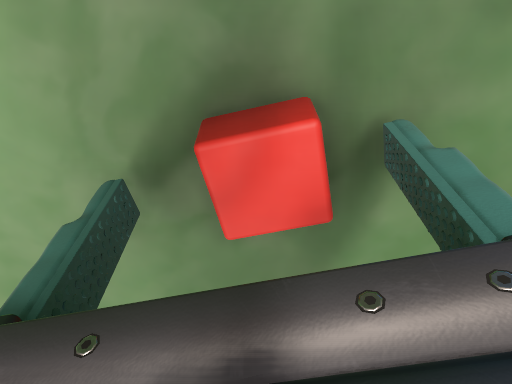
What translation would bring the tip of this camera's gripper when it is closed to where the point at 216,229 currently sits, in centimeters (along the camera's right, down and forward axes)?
(-2.0, 3.0, 4.2)

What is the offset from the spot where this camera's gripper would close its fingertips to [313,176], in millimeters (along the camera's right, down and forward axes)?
(25, 3, -11)

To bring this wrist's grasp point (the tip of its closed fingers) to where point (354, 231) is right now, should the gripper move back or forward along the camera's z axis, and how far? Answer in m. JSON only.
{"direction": "forward", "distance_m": 0.044}

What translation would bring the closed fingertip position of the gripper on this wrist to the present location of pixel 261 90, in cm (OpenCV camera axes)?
(0.4, -3.5, 0.0)

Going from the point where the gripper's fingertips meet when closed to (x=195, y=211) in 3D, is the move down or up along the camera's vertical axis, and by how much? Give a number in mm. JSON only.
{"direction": "down", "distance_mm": 19}

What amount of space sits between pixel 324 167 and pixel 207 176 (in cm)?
4.7

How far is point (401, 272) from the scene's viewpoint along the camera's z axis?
0.201 feet

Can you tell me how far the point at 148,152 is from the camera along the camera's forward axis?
16.8cm

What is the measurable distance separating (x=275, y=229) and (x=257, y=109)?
0.174 feet

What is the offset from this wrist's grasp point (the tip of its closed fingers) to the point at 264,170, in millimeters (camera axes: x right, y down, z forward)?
(5, 0, -13)

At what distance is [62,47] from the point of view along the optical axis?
14.2 cm

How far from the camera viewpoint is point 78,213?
0.187m

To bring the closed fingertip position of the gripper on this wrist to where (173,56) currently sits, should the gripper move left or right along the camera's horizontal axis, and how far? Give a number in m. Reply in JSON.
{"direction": "left", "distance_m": 0.032}

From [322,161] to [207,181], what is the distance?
0.047 meters

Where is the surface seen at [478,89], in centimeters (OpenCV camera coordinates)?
(9.7, -4.5, 15.3)

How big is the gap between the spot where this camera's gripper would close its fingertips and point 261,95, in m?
0.033

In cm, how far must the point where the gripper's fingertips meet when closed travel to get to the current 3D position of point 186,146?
3.7

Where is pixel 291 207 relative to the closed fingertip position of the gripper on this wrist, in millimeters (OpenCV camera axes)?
(17, 16, -3)

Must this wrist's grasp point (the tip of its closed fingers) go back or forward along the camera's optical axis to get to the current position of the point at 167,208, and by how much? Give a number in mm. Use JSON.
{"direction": "forward", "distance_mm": 34}

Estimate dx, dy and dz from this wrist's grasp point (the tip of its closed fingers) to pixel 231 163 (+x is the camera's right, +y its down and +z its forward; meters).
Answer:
(-0.008, -0.002, -0.015)
